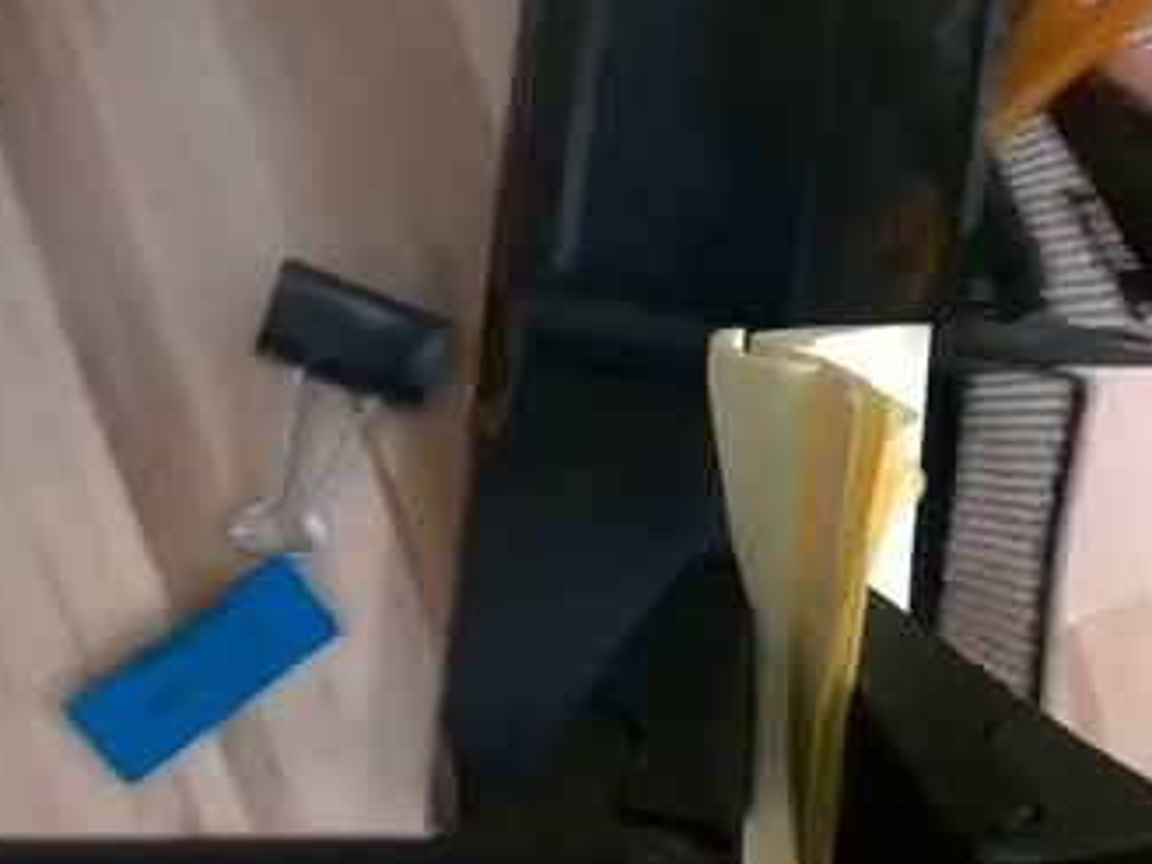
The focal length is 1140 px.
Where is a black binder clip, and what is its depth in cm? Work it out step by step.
Position in the image: (362, 344)
Opposite edges: (286, 552), (373, 290)
Span in the image = sqrt((373 - 286)^2 + (552 - 290)^2) = 276 px
True span: about 5.3 cm
Depth = focal length * true span / span in the image = 1140 * 5.3 / 276 = 21.9 cm
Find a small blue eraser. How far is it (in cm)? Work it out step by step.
Position in the image: (152, 708)
Opposite edges: (94, 747), (315, 592)
Span in the image = sqrt((315 - 94)^2 + (747 - 592)^2) = 270 px
True span: about 4.7 cm
Depth = focal length * true span / span in the image = 1140 * 4.7 / 270 = 19.8 cm
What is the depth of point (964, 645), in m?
0.25
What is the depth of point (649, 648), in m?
0.08
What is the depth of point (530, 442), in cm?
22.2
